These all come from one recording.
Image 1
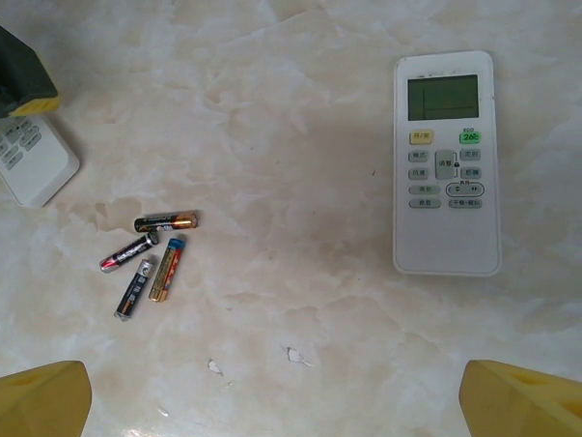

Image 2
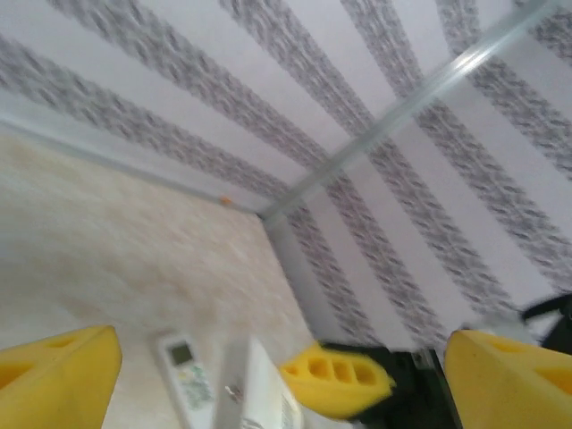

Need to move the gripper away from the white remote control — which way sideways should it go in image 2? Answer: right
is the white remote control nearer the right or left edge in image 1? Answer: right
